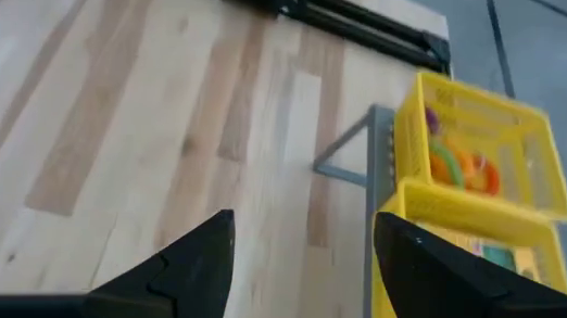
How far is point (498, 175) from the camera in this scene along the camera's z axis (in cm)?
36.5

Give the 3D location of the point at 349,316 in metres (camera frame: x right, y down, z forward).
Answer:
(0.078, 0.188, 0.419)

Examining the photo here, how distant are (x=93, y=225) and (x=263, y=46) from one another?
35.2 centimetres

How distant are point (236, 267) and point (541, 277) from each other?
0.285 m

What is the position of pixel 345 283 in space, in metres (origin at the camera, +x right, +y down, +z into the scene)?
(0.077, 0.155, 0.435)

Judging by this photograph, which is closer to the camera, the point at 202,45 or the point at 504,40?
the point at 202,45

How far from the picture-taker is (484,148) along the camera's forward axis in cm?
37.0

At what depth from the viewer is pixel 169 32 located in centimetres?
49.8

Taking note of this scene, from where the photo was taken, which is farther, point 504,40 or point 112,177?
point 504,40

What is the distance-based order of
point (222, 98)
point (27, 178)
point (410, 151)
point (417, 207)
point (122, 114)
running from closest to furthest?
point (417, 207), point (410, 151), point (27, 178), point (122, 114), point (222, 98)

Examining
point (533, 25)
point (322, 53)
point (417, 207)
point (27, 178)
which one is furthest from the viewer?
point (533, 25)

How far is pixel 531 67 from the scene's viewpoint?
2635 mm

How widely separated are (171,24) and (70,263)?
344 millimetres

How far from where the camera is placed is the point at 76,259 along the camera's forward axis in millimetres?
342

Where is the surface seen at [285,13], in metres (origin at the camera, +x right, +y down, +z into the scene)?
(0.002, -0.237, 0.576)

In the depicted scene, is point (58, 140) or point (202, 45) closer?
point (58, 140)

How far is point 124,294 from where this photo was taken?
2.23 inches

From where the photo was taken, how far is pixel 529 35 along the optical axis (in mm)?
2824

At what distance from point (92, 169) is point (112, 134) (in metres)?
0.049

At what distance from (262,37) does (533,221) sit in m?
0.433

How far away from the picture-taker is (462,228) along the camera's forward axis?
287 mm

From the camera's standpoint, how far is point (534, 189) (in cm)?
33.4

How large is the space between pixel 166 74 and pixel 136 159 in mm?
130
